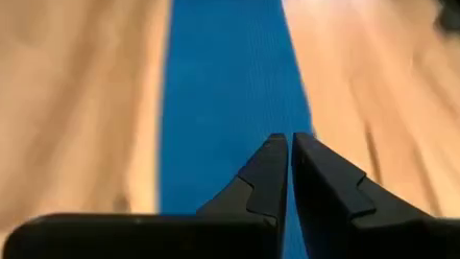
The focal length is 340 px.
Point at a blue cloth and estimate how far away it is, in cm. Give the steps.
Pixel: (233, 100)
Endpoints: (165, 75), (301, 84)
Apparent size = sqrt((301 - 165)^2 + (84 - 75)^2) = 136 px
Real size ≈ 10.1 cm
Distance = focal length * real size / apparent size = 340 * 10.1 / 136 = 25.2 cm
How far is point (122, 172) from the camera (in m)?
0.189
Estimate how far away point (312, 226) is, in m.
0.080
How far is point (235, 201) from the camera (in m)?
0.063
